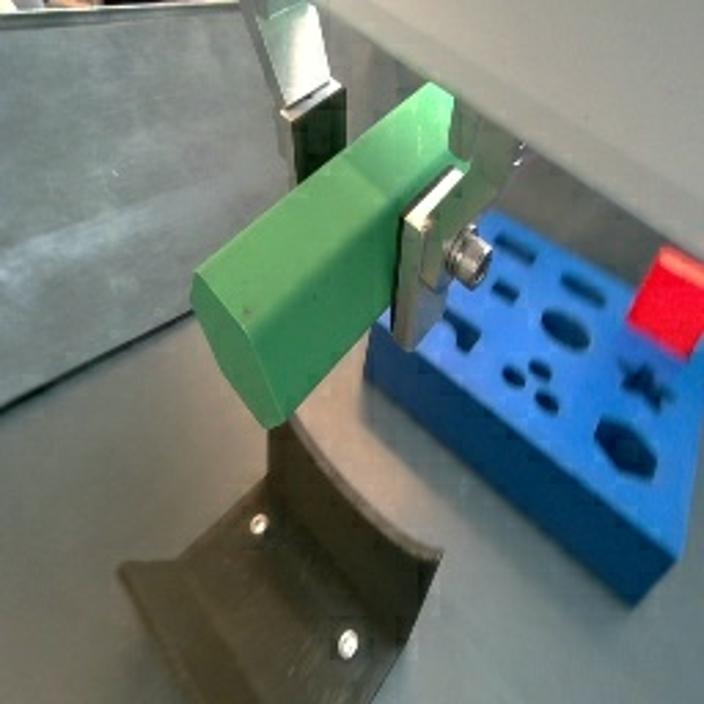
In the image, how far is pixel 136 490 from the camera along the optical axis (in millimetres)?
279

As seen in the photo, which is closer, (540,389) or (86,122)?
(540,389)

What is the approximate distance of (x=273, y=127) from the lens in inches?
18.18

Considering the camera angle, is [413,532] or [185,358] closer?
[413,532]

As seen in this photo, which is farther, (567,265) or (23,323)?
(567,265)

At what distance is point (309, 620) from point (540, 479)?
16.8cm

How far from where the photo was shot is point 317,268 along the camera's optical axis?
0.111 m

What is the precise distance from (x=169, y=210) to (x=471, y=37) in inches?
14.20

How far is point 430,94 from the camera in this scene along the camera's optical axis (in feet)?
0.481

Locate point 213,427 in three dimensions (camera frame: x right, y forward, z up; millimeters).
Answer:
(-97, 318, -42)

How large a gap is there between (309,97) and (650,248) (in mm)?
482

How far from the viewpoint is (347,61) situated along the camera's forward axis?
1.781 feet

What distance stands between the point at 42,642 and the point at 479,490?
27.8 cm

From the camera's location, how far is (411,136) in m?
0.135

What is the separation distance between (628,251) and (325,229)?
49.5 centimetres

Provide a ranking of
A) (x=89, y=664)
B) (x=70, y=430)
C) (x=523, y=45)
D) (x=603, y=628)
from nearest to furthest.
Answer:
(x=523, y=45)
(x=89, y=664)
(x=603, y=628)
(x=70, y=430)

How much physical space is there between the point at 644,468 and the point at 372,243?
282mm

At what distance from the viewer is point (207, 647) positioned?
21.4 centimetres

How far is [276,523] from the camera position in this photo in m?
0.272

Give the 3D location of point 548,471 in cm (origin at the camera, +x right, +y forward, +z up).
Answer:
(13.6, 28.3, -6.0)

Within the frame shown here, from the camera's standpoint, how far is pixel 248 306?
106mm

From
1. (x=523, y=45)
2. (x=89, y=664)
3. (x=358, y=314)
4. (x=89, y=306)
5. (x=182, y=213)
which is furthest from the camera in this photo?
(x=182, y=213)

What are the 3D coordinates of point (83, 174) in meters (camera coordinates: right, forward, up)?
(-0.210, 0.344, 0.108)
